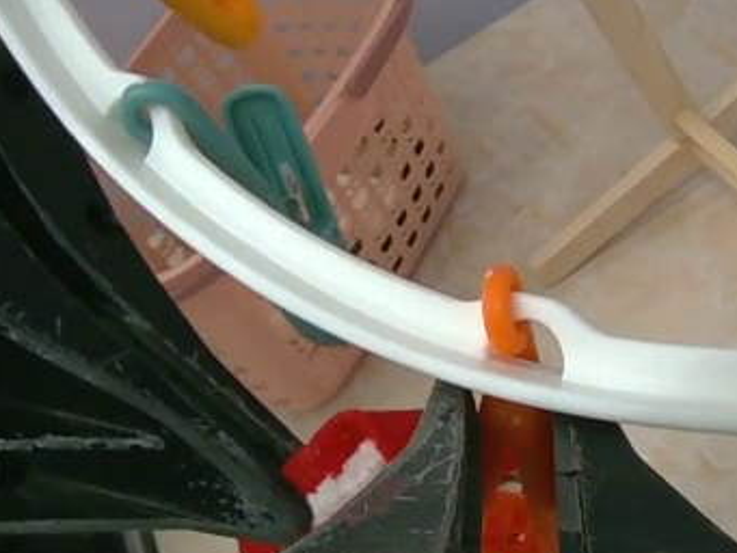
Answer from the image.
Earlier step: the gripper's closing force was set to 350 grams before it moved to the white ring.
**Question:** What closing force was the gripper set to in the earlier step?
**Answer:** The gripper's closing force was set to 350 grams.

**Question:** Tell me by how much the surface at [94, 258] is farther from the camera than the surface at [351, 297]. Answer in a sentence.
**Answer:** The gap is 3 in.

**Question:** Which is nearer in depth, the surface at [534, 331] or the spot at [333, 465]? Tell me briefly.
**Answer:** Closer: the surface at [534, 331]

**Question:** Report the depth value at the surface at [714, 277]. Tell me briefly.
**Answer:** 22 in.

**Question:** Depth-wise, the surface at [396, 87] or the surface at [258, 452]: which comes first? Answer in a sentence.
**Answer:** I'd say the surface at [258, 452].

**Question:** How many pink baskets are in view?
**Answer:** There is one pink basket in view.

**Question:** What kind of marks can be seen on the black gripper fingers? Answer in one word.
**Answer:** Scratches

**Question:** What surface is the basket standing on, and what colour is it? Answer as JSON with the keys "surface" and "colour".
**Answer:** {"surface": "floor", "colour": "beige"}

